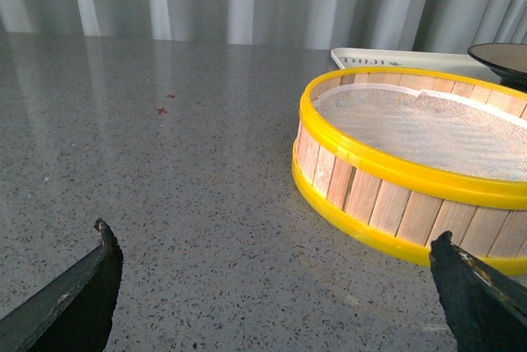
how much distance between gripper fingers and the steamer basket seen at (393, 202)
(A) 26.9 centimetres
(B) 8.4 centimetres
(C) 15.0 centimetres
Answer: (C) 15.0 centimetres
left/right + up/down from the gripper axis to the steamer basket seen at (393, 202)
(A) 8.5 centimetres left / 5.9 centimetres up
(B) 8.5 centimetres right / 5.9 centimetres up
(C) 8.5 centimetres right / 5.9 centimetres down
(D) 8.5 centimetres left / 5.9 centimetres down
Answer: (C) 8.5 centimetres right / 5.9 centimetres down
